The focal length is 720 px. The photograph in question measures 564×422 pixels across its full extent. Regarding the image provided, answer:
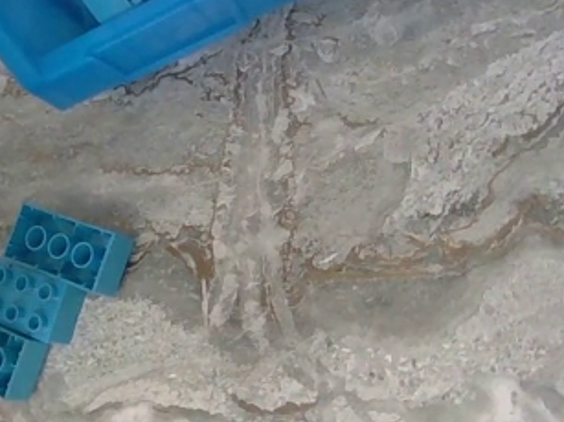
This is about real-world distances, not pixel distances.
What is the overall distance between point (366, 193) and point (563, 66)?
9.9 cm

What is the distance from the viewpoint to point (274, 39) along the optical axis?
0.367 metres

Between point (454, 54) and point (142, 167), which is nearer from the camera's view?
point (454, 54)

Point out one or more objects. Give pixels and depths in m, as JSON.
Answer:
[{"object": "blue trio", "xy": [43, 294], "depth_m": 0.356}]

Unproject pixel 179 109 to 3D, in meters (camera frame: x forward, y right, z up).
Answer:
(0.378, -0.055, 0.054)

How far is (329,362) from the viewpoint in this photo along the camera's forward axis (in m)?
0.320

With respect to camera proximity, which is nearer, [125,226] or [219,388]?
[219,388]

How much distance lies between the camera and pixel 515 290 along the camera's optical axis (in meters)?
0.302

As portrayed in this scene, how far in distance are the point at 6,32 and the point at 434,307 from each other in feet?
0.762

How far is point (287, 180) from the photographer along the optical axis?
34.7cm

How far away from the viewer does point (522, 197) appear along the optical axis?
0.309 metres

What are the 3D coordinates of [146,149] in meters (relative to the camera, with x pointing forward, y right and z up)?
(0.379, -0.073, 0.033)

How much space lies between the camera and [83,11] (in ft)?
1.295

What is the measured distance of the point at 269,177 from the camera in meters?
0.351

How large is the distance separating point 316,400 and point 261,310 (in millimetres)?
47

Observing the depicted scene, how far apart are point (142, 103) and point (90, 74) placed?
41mm

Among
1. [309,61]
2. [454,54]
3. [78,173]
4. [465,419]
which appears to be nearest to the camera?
[465,419]

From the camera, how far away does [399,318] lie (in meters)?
0.315
